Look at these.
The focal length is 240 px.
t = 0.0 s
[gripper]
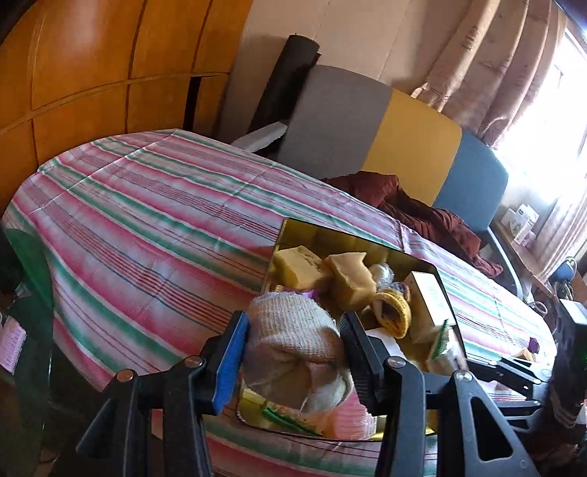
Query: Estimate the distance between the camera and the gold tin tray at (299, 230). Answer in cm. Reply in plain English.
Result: It's roughly 35.5 cm from the lens.
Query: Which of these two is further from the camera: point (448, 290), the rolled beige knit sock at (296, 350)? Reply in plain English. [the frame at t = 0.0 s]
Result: Point (448, 290) is the more distant one.
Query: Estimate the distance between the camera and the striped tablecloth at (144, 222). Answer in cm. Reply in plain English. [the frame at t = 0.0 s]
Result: The camera is 32.6 cm from the striped tablecloth at (144, 222).
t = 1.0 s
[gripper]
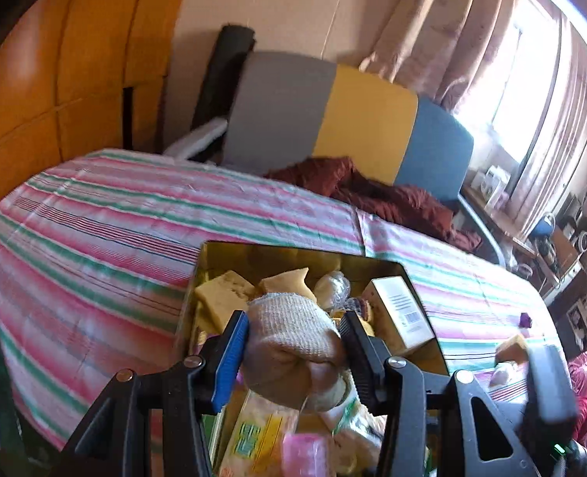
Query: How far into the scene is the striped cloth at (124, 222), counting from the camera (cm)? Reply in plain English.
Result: Approximately 32.6 cm.
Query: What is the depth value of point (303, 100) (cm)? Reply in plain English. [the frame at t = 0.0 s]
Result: About 94.9 cm.
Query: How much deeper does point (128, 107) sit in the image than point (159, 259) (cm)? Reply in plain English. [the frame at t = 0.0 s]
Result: About 32.7 cm further away.
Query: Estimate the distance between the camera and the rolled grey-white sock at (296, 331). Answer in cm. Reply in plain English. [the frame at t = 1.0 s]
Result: About 10.2 cm.
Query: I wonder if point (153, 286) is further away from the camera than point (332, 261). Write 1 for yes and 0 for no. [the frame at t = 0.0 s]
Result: 0
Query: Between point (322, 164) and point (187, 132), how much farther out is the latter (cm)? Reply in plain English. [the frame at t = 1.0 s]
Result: Roughly 57.4 cm.
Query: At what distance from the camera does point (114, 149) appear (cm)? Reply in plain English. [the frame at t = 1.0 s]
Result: The depth is 50.3 cm.
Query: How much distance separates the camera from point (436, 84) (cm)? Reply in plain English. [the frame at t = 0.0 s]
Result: It's 87.2 cm away.
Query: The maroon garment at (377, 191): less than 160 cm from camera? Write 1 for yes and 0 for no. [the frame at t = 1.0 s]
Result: 1
